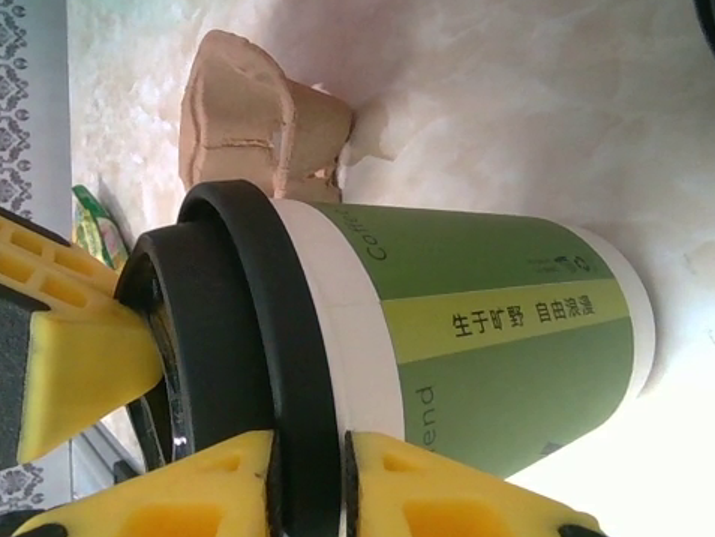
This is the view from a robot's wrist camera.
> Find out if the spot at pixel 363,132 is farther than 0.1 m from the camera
yes
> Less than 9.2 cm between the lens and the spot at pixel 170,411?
no
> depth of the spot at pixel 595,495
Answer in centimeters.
19.0 cm
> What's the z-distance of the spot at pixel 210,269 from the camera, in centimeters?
10.3 cm
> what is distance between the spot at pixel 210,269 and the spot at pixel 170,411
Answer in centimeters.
5.5 cm
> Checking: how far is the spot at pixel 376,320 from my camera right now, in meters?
0.106 m
